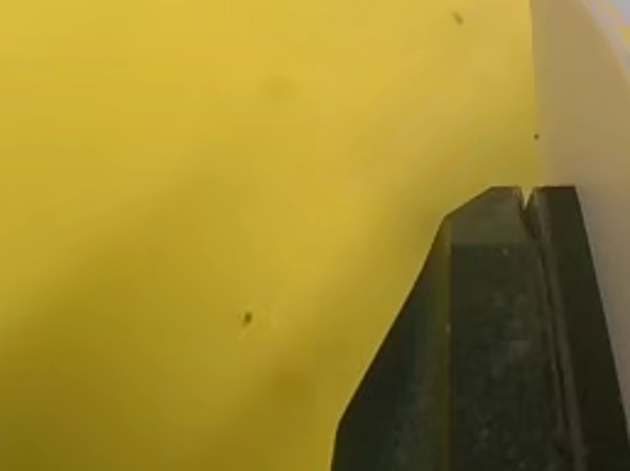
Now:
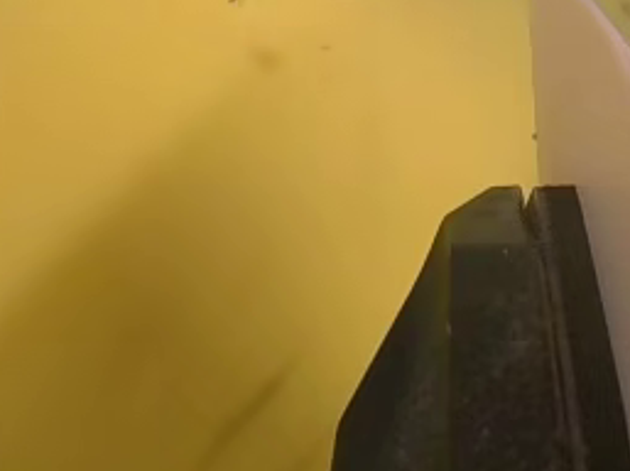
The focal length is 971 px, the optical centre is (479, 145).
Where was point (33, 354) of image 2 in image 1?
out of view
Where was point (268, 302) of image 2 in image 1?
out of view
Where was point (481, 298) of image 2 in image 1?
on the gripper
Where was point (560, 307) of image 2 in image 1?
on the gripper
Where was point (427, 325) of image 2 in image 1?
on the gripper
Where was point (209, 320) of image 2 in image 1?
out of view
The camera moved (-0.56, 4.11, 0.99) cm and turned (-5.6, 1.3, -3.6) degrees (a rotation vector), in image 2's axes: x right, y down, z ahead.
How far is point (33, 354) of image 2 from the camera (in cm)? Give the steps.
Same point in image 1: out of view, so can't triangulate
Estimated depth: about 12.4 cm
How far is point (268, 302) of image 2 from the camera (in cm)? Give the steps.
Same point in image 1: out of view, so can't triangulate
Estimated depth: about 15.3 cm
